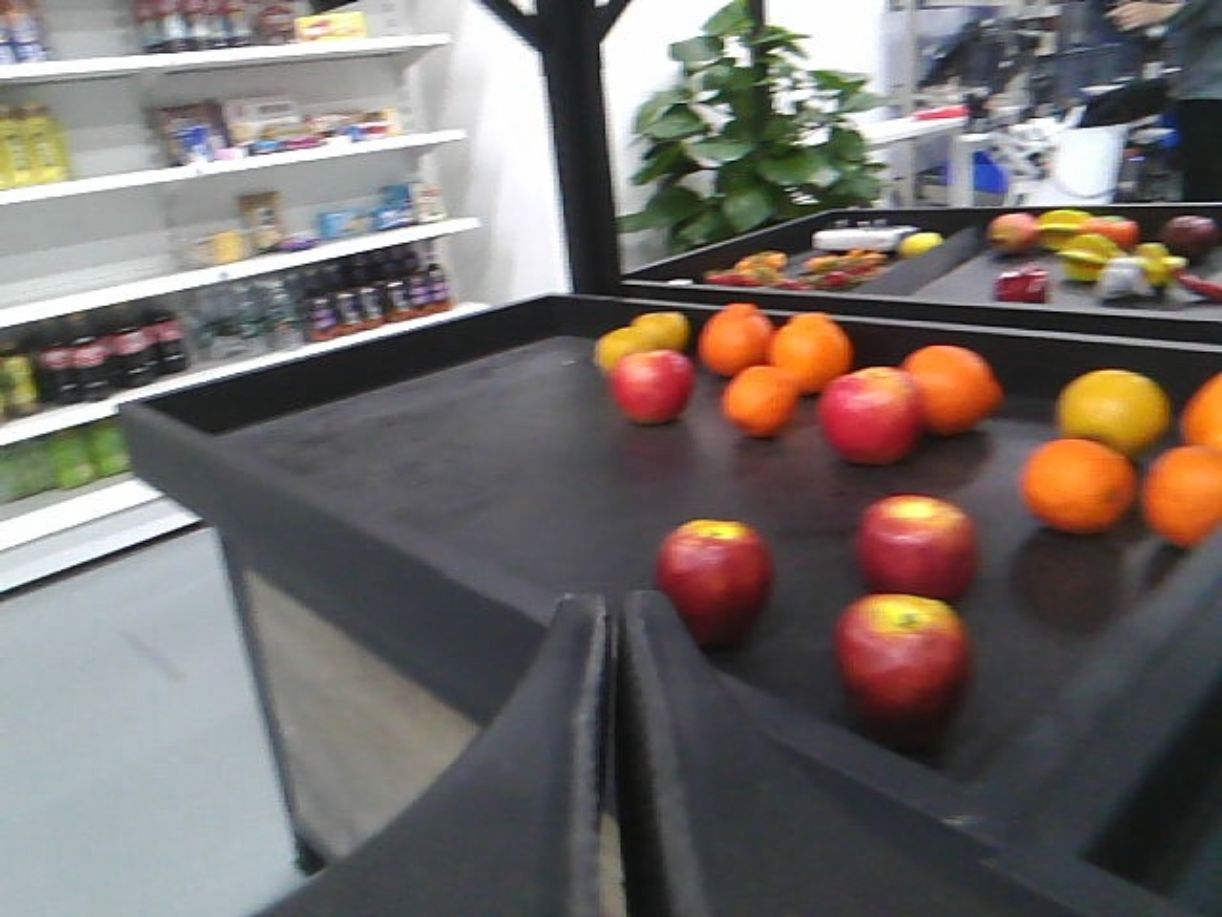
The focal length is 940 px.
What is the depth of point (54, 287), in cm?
277.2
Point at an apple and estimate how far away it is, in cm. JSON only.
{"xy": [715, 562], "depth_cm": 61.0}
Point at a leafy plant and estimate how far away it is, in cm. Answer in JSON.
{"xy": [753, 144], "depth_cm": 285.6}
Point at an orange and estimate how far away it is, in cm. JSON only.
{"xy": [1079, 486], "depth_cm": 69.9}
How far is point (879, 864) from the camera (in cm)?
6.5
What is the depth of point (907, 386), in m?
0.889
